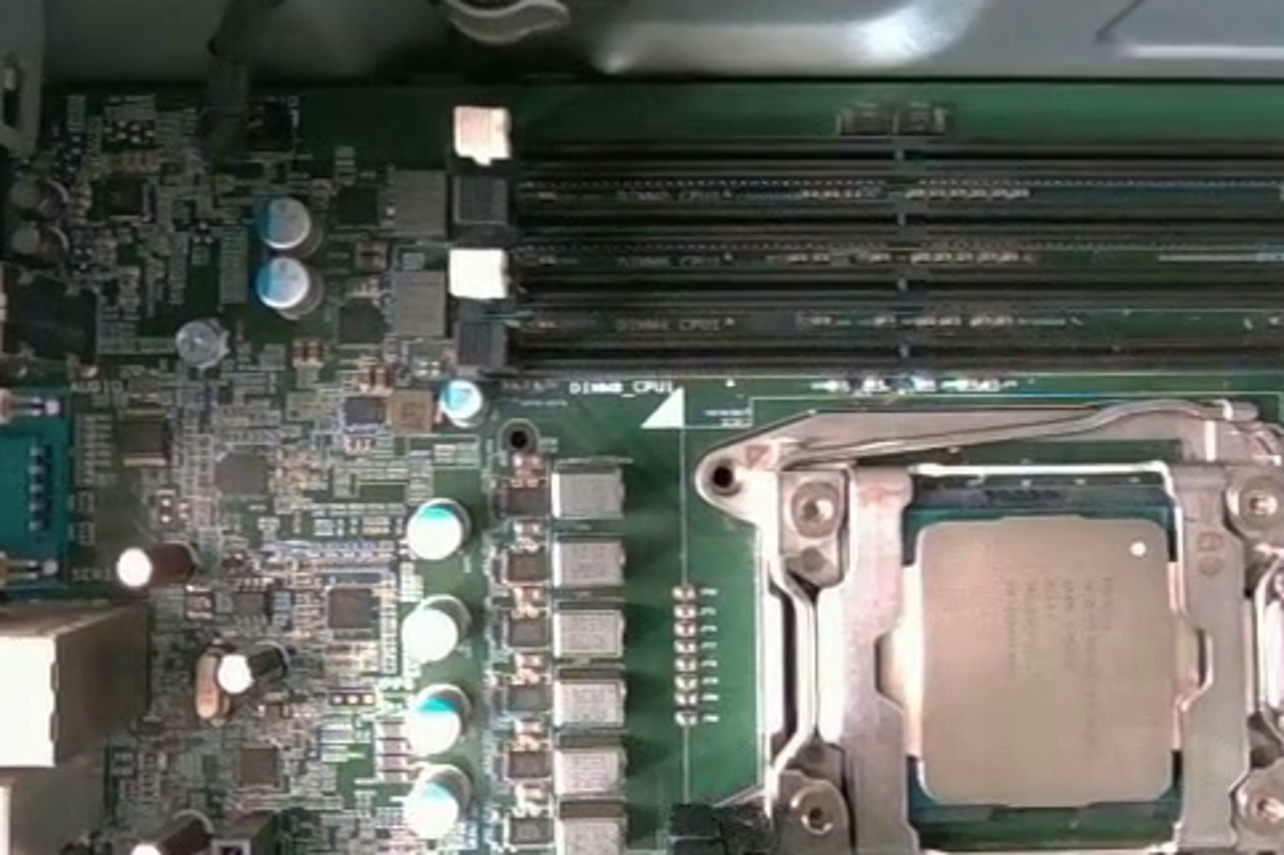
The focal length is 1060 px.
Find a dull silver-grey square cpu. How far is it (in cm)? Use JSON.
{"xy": [1042, 653], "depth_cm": 15.8}
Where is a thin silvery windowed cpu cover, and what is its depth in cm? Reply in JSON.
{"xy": [1234, 659], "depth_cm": 16.0}
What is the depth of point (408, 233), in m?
0.162
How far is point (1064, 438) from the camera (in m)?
0.165
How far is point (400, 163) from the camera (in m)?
0.168
